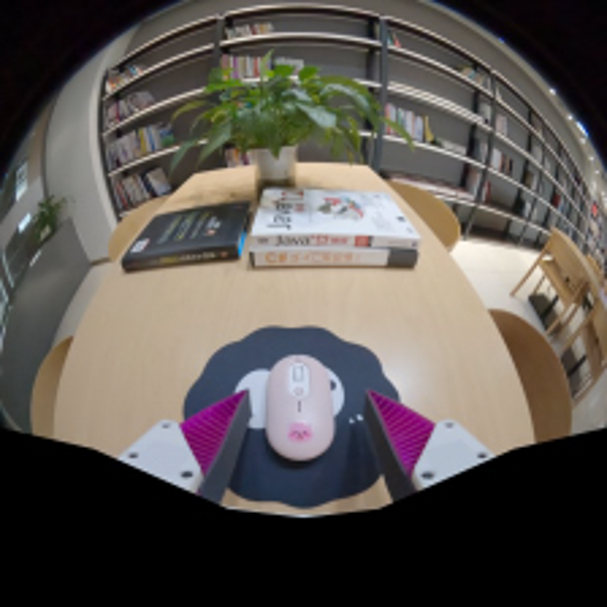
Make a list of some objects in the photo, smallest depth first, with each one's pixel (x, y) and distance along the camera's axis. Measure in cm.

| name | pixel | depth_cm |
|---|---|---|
| black mouse pad | [350, 467] | 17.2 |
| pink computer mouse | [299, 415] | 17.5 |
| white book | [261, 256] | 34.5 |
| white book | [285, 218] | 36.7 |
| black book | [199, 234] | 38.3 |
| wooden chair | [134, 223] | 61.8 |
| wooden chair | [437, 215] | 64.3 |
| white book | [158, 180] | 152.8 |

